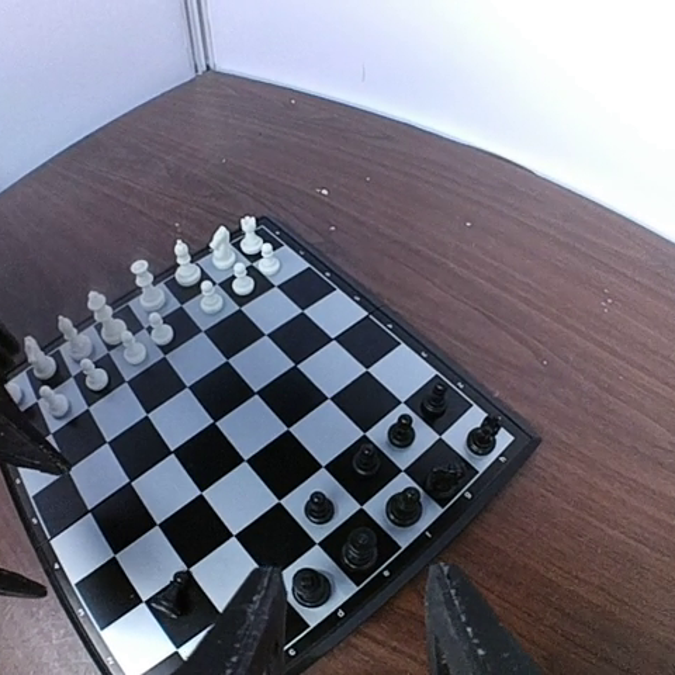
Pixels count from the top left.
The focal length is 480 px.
In the wrist camera view, aligning the jaws with the black pawn at <311, 589> takes a move of 2.1 cm to the left and 11.4 cm down.
The left/right gap between the gripper fingers and the board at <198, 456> measures 8.9 cm to the left.
The camera is separated from the board by 26.2 cm.
